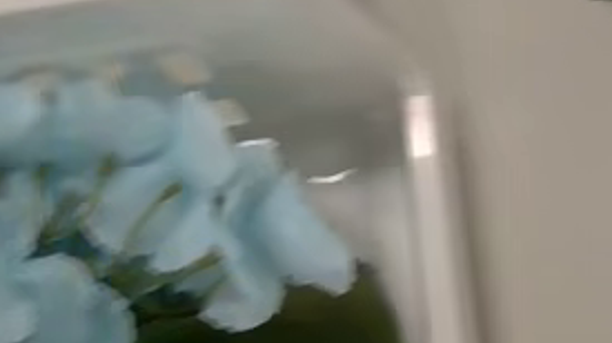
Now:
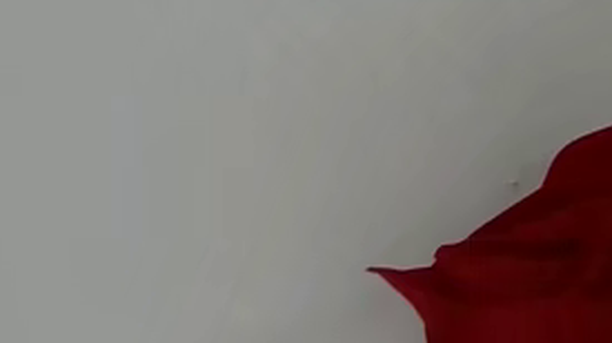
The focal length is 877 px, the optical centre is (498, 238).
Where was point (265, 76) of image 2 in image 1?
out of view
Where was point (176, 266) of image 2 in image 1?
out of view
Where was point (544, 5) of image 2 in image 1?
out of view
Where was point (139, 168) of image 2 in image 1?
out of view
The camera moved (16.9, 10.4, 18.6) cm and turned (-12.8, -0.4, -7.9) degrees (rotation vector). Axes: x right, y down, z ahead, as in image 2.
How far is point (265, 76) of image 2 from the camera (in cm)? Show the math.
In image 1: out of view, so can't triangulate
Estimated depth: about 17.8 cm
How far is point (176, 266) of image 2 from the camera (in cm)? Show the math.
In image 1: out of view, so can't triangulate
Estimated depth: about 18.0 cm
